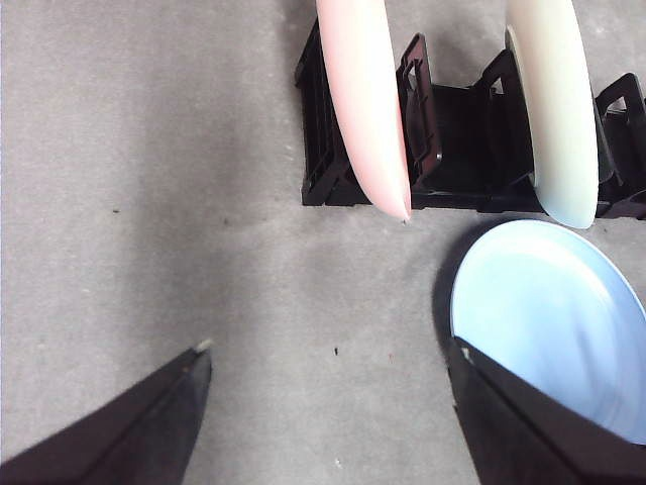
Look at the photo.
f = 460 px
Is the plate at (550,314) leftwards compared to the claw? True or false?
Answer:
false
On which side, left or right, of the fingers is the rack at (464,132)?
Answer:
right
Along the direction of approach, how far does the plate at (550,314) lie ahead of the tips (cm)?
Answer:
about 24.0 cm
Distance of the rack at (464,132) from the lens (cm)?
Answer:
about 41.2 cm
